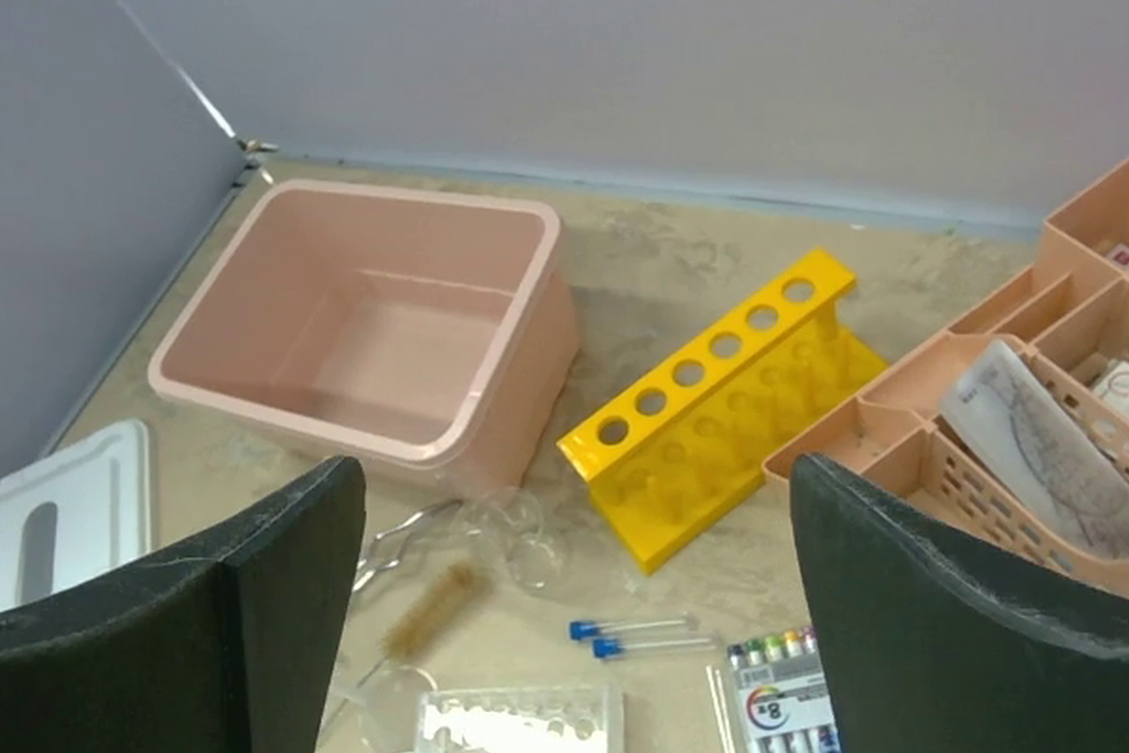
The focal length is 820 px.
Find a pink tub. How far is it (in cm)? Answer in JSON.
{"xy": [372, 333], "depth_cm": 76.8}
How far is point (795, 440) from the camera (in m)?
0.555
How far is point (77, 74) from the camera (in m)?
0.830
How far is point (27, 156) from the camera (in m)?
0.800
